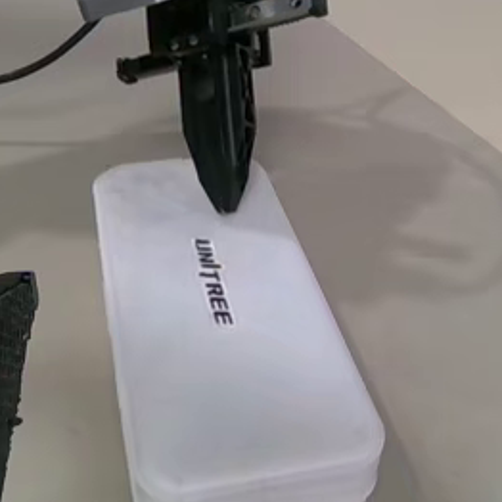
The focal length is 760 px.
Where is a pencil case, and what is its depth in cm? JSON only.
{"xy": [244, 357], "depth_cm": 26.1}
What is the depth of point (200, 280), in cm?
29.7
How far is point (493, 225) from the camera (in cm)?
37.8
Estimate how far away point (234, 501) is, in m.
0.222
